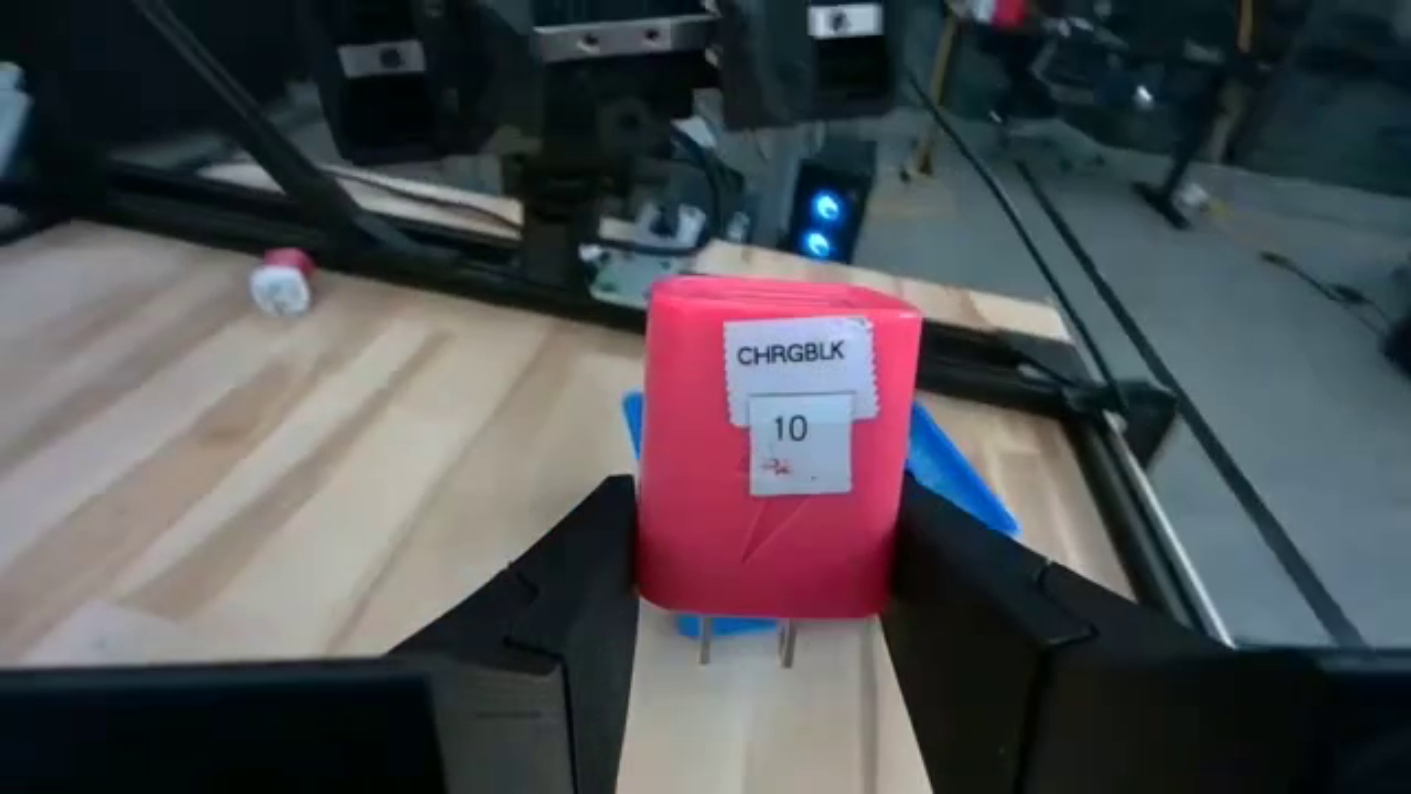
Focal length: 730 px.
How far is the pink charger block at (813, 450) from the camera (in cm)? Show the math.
Physical size ≈ 3.3 cm
Endpoints: (643, 442), (905, 455)
Size in pixels = √((905 - 643)² + (455 - 442)²) = 262 px
Depth = focal length · physical size / size in pixels = 730 · 3.3 / 262 = 9.2 cm
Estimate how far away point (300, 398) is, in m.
0.40
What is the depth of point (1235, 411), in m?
2.12
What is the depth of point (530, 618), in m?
0.07
